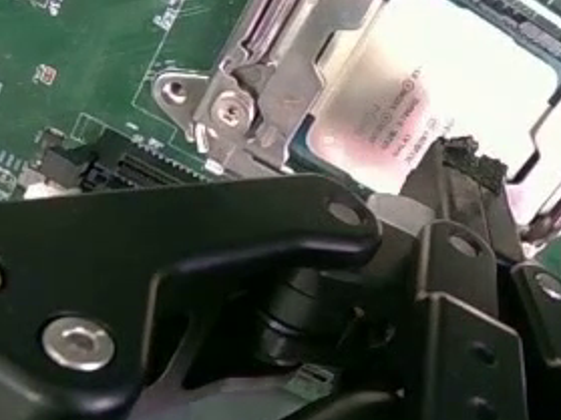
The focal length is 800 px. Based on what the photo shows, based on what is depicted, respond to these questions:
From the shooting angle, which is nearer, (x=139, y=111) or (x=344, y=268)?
(x=344, y=268)

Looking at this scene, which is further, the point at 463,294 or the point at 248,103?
the point at 248,103

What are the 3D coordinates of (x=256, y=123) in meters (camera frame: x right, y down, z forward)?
(-0.005, -0.018, 0.172)

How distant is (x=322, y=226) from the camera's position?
11.0 cm

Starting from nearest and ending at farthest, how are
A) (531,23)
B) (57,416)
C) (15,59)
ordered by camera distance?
(57,416) < (531,23) < (15,59)

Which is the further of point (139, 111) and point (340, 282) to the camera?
point (139, 111)

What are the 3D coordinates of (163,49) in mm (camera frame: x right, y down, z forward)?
(-24, -34, 173)

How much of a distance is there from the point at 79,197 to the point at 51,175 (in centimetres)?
7.7

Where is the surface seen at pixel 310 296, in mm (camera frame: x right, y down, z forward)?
(4, 12, 110)

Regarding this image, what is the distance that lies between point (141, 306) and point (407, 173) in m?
0.097

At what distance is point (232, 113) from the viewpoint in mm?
172

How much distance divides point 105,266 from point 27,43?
0.104 meters

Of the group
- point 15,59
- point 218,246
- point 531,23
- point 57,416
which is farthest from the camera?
point 15,59

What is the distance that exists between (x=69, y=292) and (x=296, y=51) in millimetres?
93

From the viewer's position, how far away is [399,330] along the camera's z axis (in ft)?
0.340

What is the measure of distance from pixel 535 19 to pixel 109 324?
114 mm

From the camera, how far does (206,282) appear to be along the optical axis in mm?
97

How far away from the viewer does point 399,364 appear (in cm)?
9.6

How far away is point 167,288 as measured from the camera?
92 mm

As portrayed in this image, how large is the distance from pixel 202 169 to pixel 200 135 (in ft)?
0.040

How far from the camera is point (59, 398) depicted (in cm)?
7.1

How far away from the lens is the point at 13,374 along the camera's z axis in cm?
7.1

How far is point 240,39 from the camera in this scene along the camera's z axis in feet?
0.538
